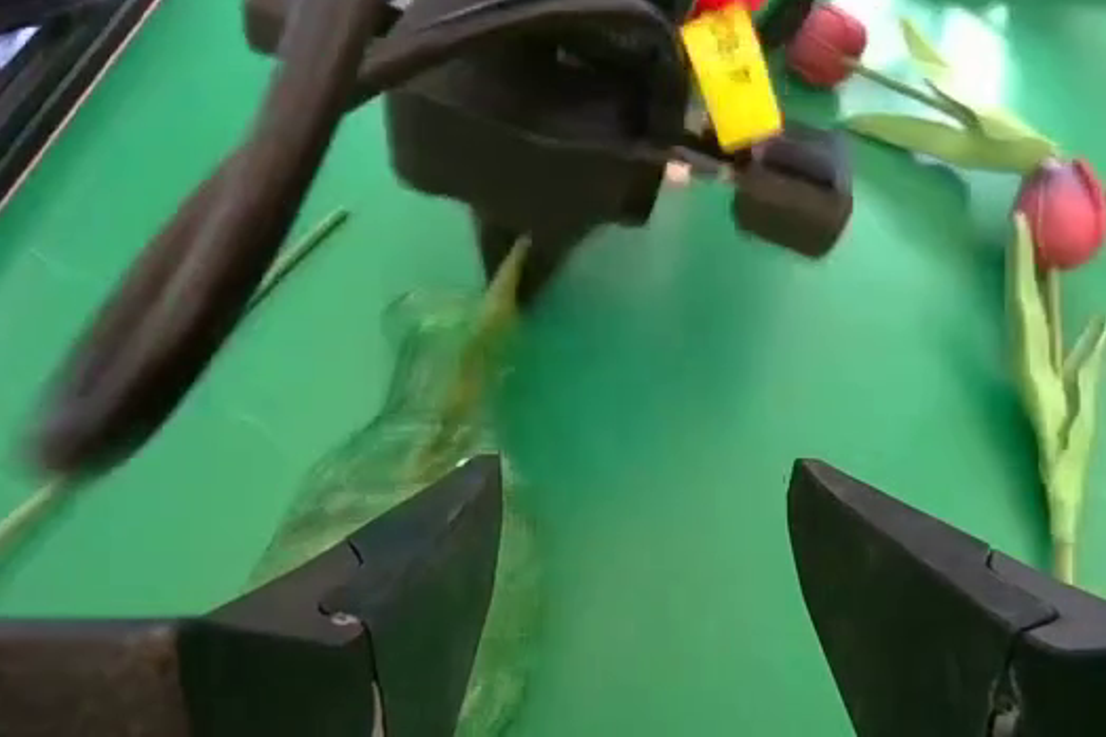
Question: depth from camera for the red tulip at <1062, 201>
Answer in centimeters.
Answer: 26.0 cm

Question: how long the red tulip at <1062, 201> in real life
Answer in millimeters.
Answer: 42 mm

